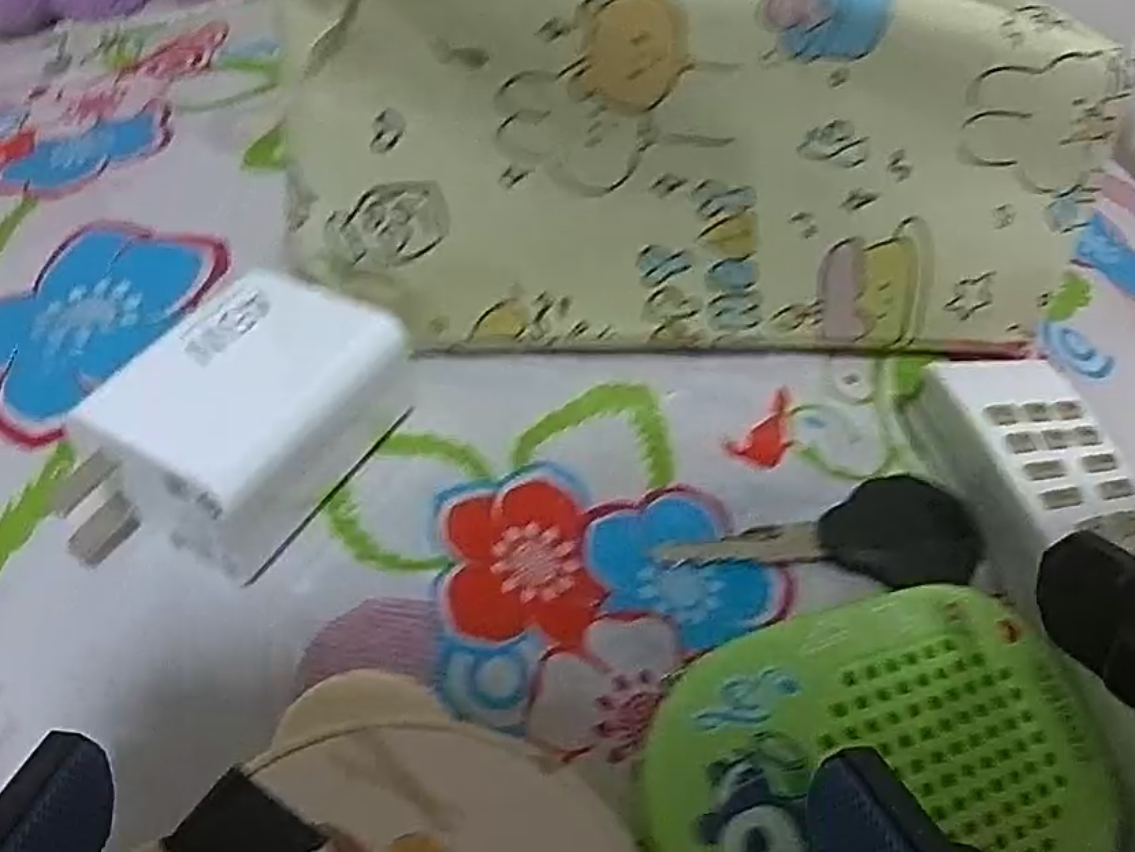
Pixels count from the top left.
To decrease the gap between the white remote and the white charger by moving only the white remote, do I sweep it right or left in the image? left
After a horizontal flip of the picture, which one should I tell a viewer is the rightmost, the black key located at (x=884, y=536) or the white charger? the white charger
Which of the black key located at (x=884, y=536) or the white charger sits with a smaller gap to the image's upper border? the white charger
